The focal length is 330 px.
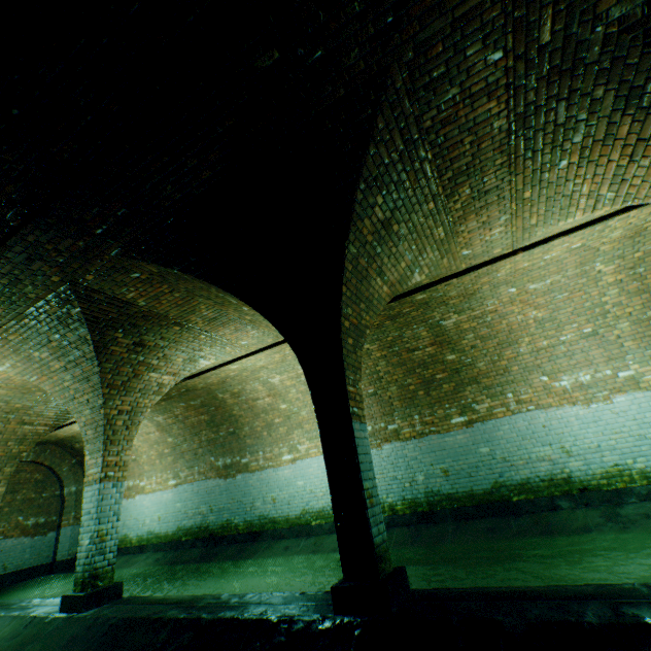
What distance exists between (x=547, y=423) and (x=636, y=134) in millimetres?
5708

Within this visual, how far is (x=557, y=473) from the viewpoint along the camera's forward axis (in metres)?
6.76

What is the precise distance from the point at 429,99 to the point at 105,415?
706cm

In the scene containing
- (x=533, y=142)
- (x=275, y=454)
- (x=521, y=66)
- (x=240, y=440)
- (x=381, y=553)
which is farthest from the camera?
(x=240, y=440)

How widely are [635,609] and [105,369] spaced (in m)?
7.36

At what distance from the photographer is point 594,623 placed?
238 centimetres

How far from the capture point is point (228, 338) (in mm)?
7294

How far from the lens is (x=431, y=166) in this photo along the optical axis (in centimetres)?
393

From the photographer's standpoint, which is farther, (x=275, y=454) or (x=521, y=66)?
(x=275, y=454)

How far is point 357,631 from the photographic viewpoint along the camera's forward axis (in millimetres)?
3004

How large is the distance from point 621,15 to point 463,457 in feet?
24.6

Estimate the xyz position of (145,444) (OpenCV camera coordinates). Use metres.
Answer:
(-6.74, 4.46, 12.35)

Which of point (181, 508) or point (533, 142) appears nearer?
point (533, 142)

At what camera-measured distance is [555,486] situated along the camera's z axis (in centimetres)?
671

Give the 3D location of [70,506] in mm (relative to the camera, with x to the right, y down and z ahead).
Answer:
(-10331, 7323, 13331)

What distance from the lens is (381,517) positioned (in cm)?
382

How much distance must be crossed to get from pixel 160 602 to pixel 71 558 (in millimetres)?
11799

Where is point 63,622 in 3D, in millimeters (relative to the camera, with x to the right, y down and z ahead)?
(-3876, 4394, 4865)

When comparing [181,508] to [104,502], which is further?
[181,508]

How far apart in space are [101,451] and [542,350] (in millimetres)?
9192

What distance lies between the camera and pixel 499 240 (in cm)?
556

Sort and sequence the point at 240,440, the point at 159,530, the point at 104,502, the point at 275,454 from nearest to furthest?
the point at 104,502, the point at 275,454, the point at 240,440, the point at 159,530

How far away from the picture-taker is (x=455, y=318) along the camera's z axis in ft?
24.9
